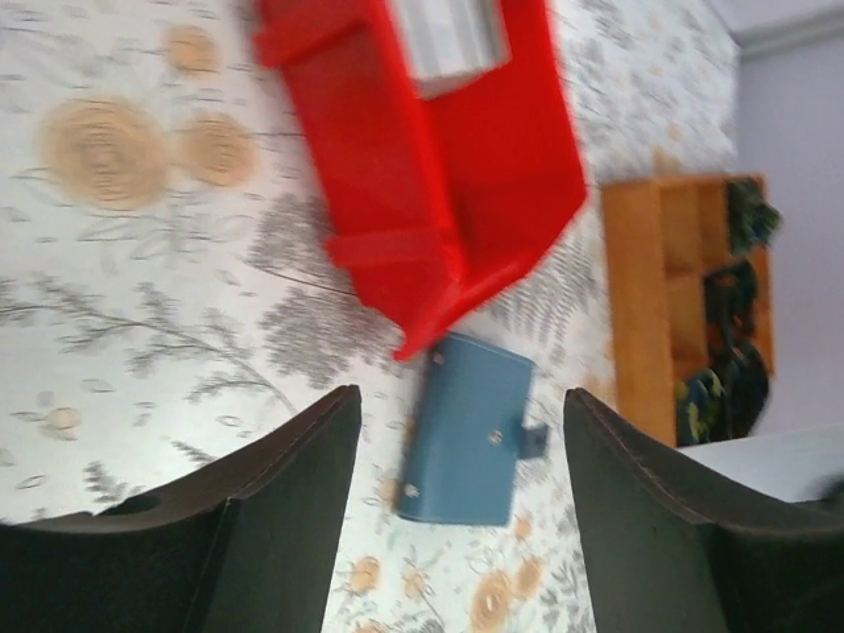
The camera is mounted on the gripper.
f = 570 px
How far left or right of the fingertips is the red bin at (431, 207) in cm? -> 1.3 left
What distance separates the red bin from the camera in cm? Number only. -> 21.5
